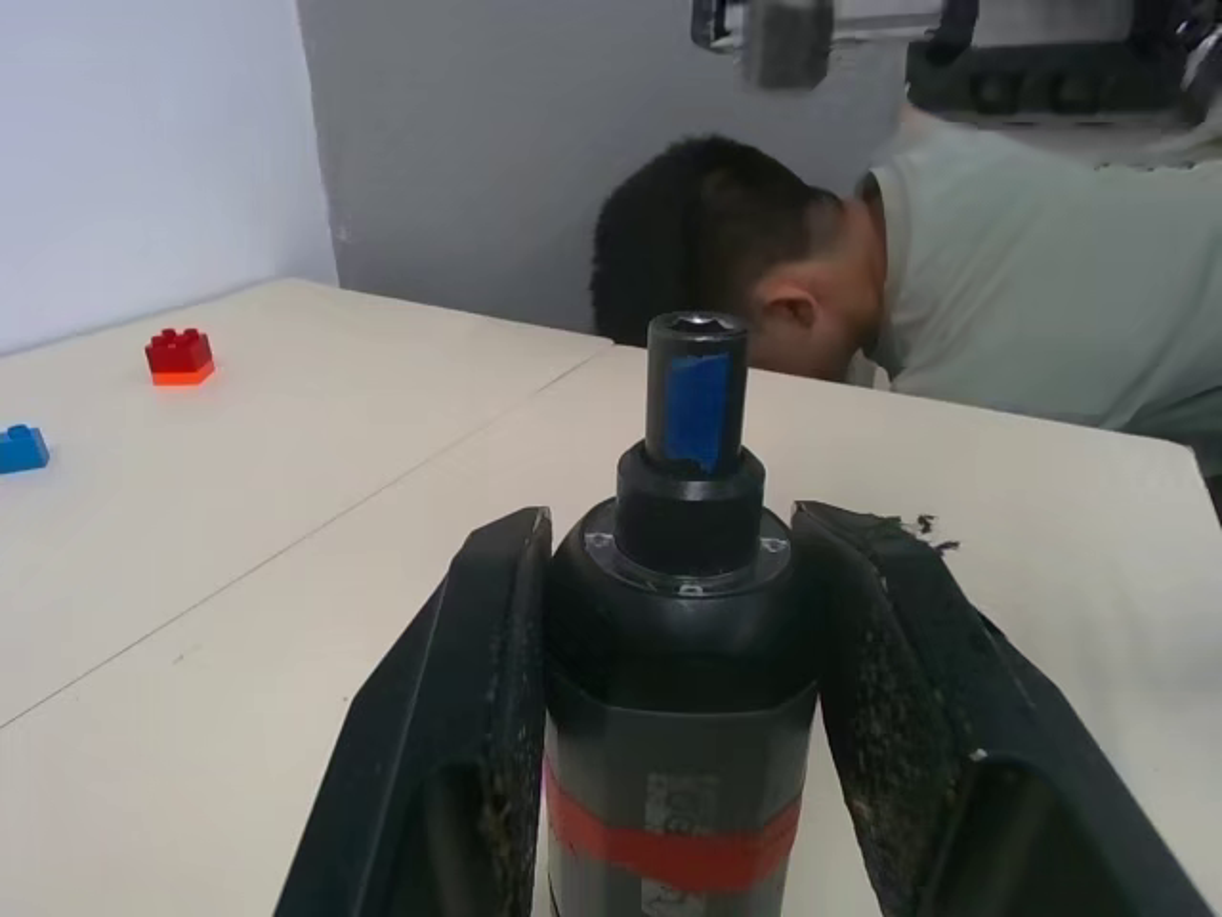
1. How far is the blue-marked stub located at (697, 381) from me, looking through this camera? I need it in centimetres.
7.5 centimetres
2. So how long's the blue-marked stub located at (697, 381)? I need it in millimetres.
11 millimetres
